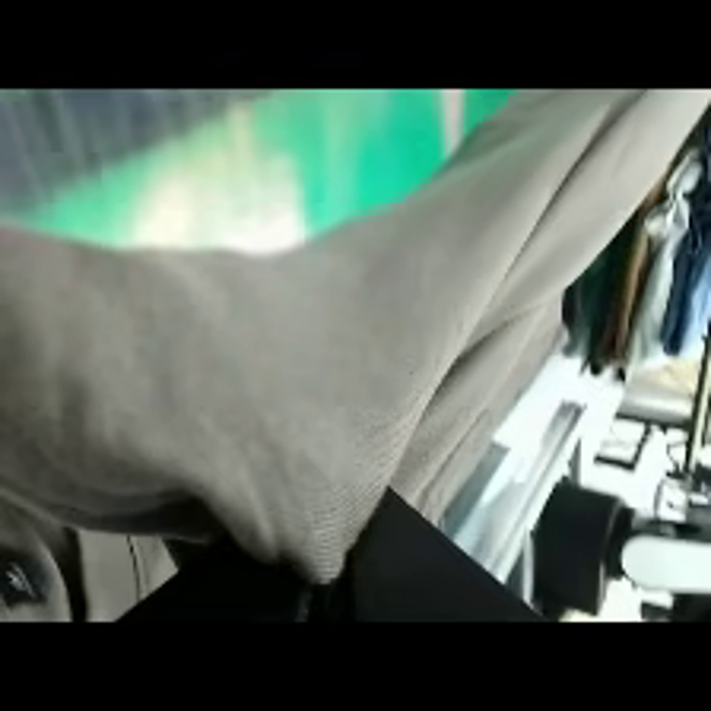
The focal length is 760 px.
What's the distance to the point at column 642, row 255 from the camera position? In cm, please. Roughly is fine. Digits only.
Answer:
87
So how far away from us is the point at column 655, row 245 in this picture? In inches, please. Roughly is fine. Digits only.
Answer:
34
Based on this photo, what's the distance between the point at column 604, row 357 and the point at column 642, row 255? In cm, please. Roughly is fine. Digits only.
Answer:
14
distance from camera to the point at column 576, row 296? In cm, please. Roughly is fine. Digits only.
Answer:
84
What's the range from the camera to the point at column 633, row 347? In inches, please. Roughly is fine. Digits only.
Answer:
36
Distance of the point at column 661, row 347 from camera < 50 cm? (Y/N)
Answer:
N
